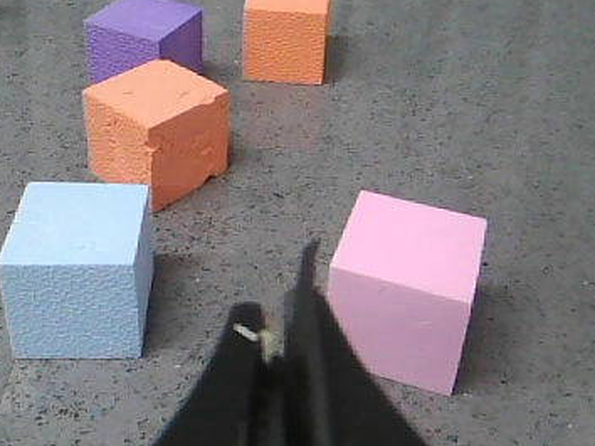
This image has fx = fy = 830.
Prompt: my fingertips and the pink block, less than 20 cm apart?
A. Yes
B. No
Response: B. No

